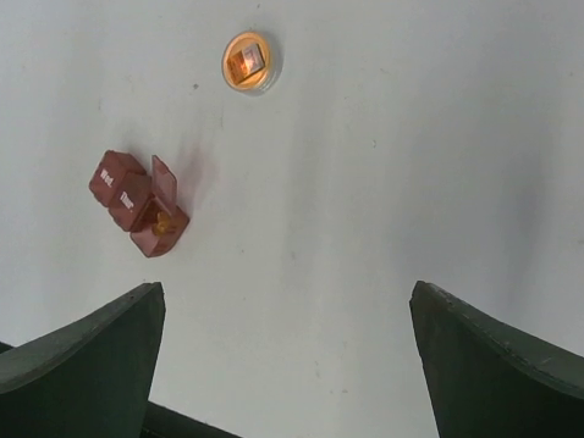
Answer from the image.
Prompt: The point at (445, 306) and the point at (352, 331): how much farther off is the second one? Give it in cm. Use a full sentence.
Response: The depth gap between the point at (445, 306) and the farther point at (352, 331) is 17.1 cm.

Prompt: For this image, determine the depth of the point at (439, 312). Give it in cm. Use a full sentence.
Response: Along the camera's viewing axis, the point at (439, 312) is 12.1 cm out.

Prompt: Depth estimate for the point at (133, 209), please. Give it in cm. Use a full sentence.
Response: The depth of the point at (133, 209) is 34.9 cm.

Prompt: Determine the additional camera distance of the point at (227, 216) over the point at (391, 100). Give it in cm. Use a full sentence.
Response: From the camera, the point at (227, 216) is more distant than the point at (391, 100) by 5.9 cm.

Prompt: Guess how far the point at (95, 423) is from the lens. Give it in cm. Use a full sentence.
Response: The z-distance from the camera to the point at (95, 423) is 9.6 cm.

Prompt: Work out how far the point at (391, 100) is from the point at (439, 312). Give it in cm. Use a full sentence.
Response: The distance of the point at (391, 100) from the point at (439, 312) is about 18.2 cm.

